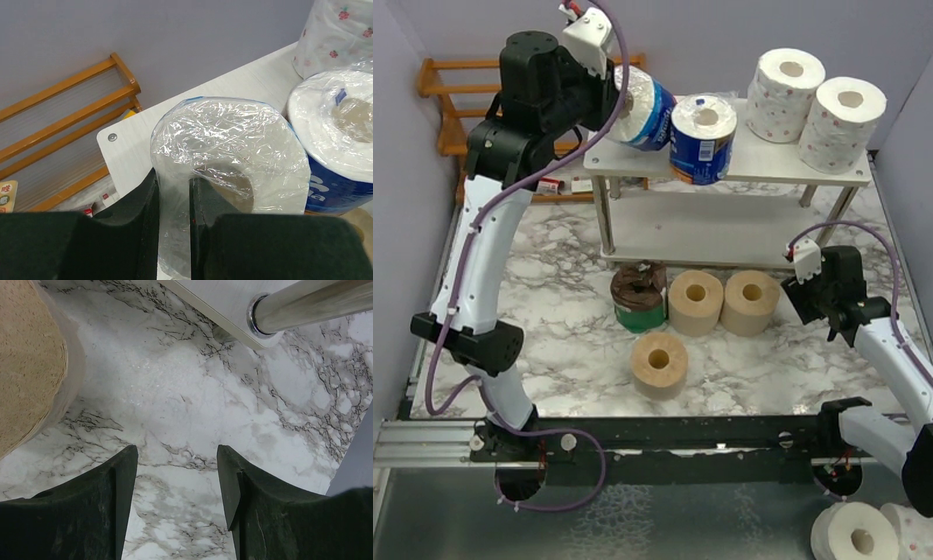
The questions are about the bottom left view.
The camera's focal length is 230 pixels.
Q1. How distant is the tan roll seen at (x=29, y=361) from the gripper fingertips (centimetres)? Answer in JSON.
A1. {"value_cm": 9.1}

